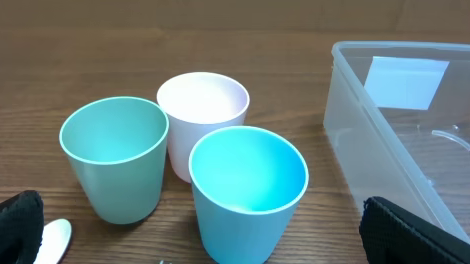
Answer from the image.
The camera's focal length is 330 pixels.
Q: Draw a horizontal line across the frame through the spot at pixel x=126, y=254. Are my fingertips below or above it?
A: above
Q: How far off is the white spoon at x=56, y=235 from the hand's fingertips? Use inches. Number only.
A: 8.1
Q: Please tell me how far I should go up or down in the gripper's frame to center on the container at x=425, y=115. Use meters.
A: down 0.114
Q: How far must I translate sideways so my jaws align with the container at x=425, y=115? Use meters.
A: right 0.255
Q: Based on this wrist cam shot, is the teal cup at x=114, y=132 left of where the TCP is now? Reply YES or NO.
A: YES
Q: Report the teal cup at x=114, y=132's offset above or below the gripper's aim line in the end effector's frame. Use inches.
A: down 3.2
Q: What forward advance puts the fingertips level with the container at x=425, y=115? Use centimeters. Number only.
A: 25.2
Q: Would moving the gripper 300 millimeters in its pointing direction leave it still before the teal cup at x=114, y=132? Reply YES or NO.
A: NO
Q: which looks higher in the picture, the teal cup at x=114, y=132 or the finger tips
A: the teal cup at x=114, y=132
